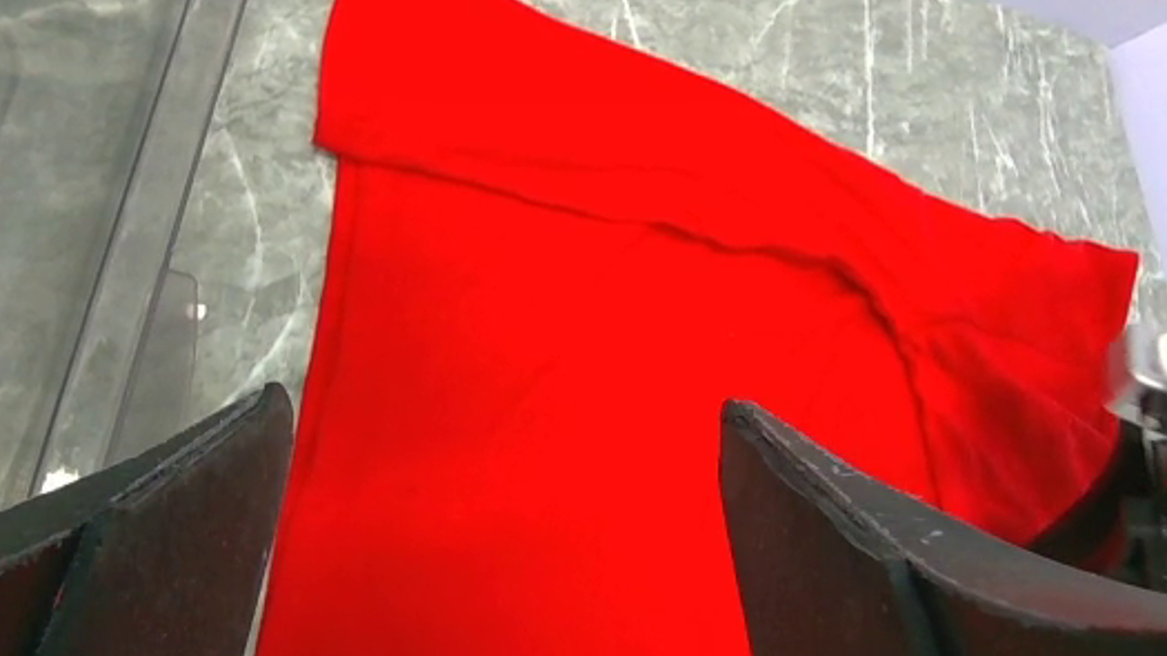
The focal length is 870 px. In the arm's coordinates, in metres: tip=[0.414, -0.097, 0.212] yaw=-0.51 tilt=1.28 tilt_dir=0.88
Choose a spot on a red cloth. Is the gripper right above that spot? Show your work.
Red cloth: at (592, 245)
Going straight down, the gripper lands at: (239, 520)
Offset right in the picture ≈ 0.146 m
Offset up in the picture ≈ 0.139 m
Picture right, in the arm's axes = (cos(yaw), sin(yaw)) = (cos(-0.51), sin(-0.51)) = (0.873, -0.488)
Picture up, in the arm's axes = (-sin(yaw), cos(yaw)) = (0.488, 0.873)
Move = offset right * picture right + offset up * picture up = 0.146 * (0.873, -0.488) + 0.139 * (0.488, 0.873) = (0.195, 0.050) m
Goal = tip + move = (0.414, -0.097) + (0.195, 0.050) = (0.609, -0.047) m
Distance to move = sqrt(0.195^2 + 0.050^2) = 0.201 m
Lined up (within 0.02 m)? 0.201 >= 0.02, so no
